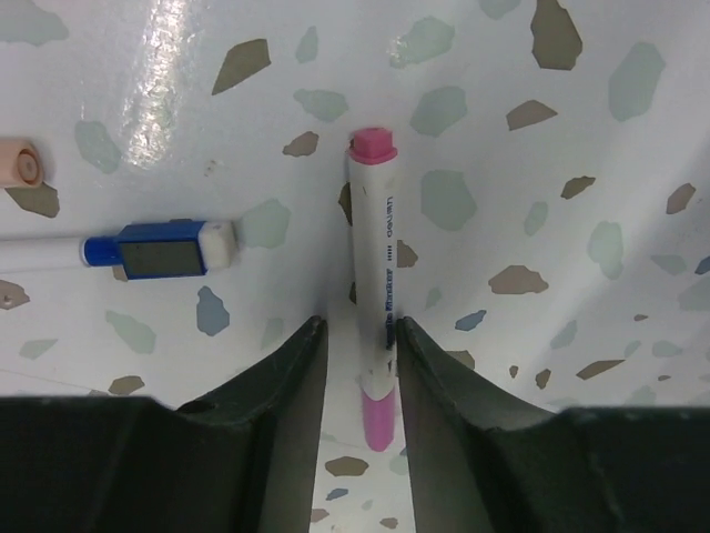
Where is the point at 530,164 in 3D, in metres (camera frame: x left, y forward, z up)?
(-0.049, 0.127, 0.032)

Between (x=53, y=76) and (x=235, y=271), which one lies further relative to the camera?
(x=235, y=271)

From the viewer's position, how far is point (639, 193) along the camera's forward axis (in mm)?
134

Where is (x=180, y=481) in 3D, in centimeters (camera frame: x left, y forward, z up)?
(1.6, 3.8, -1.8)

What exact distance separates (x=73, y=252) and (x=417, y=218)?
0.329 feet

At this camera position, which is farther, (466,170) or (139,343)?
(139,343)

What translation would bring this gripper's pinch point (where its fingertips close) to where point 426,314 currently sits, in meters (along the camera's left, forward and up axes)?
(-0.023, 0.003, 0.003)

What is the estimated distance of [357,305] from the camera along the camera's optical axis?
145 mm

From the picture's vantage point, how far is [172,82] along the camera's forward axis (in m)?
0.109

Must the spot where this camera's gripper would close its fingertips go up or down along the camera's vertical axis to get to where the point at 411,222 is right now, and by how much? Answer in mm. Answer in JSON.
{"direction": "up", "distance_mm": 33}

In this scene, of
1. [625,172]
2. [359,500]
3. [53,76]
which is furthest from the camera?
[359,500]

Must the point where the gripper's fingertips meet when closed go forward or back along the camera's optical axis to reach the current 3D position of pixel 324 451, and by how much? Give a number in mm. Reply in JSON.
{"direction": "forward", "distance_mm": 37}

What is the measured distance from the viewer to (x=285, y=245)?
0.443 feet

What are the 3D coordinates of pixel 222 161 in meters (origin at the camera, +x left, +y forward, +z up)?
(0.039, 0.120, 0.031)

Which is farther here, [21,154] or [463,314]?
[463,314]

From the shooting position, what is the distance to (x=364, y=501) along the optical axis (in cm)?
20.8

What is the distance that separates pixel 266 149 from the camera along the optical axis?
0.391 feet

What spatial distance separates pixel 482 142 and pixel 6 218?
0.452 ft

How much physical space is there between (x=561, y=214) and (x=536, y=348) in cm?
5.5

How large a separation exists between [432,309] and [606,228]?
62 mm

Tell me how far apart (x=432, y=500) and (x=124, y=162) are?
113mm

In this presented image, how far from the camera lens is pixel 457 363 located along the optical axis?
3.98 inches

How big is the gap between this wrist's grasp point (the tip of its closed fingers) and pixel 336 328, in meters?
0.009

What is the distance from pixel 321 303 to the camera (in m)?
0.147

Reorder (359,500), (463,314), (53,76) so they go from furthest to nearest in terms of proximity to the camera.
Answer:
(359,500) > (463,314) > (53,76)

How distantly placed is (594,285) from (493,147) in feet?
0.215

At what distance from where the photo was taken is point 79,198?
122mm
